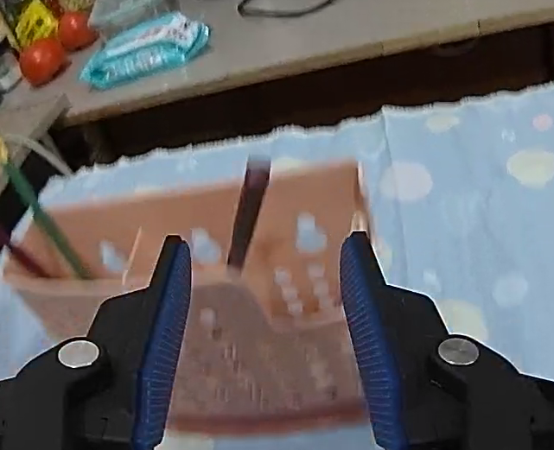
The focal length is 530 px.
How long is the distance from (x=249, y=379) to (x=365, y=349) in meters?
0.19

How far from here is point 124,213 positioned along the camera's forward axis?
0.937ft

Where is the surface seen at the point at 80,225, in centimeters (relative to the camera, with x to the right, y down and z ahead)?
(-11.1, 0.3, 29.3)

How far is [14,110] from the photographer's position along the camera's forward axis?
2.423 feet

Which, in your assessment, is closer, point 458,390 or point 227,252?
point 458,390

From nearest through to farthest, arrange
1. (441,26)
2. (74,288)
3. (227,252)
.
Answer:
(74,288) < (227,252) < (441,26)

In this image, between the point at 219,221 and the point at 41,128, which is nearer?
the point at 219,221

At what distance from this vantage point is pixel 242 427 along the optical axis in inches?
12.27

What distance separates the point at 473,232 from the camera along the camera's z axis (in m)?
0.37

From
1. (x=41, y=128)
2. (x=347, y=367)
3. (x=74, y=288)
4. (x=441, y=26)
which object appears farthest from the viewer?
(x=41, y=128)

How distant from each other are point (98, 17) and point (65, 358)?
0.85 meters

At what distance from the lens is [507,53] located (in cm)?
66.9

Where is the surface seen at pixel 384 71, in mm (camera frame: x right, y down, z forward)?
(148, -207, 702)

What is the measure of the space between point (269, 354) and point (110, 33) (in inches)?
27.81

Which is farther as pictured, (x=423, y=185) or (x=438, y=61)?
(x=438, y=61)

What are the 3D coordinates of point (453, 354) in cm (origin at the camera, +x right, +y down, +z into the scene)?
(2.8, 2.2, 8.2)

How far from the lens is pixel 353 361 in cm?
26.7

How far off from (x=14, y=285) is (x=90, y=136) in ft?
1.96

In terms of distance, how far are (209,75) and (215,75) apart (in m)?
0.01

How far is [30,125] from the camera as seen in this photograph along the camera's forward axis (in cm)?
66.2

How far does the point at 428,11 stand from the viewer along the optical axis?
0.59 metres

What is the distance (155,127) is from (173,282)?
2.452 ft

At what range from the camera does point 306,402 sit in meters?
0.29
